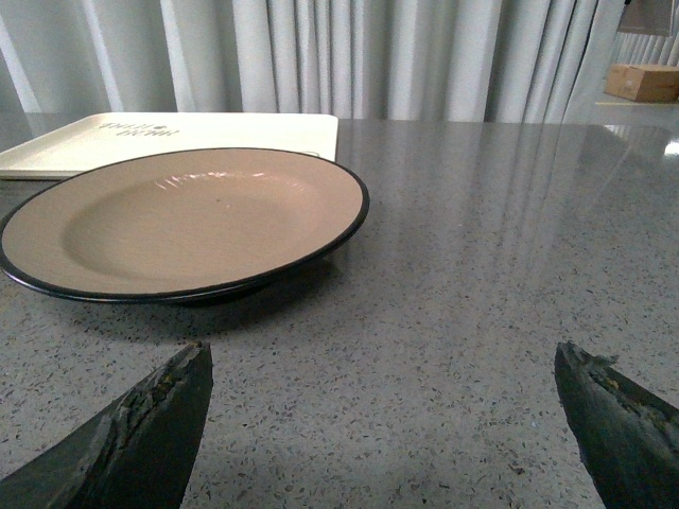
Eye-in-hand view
(1) By how much should the gripper move forward to bring its tips level with the plate at (187, 225)? A rough figure will do.
Solution: 20 centimetres.
(2) The plate at (187, 225), left of the hand or right of it?
Solution: Left.
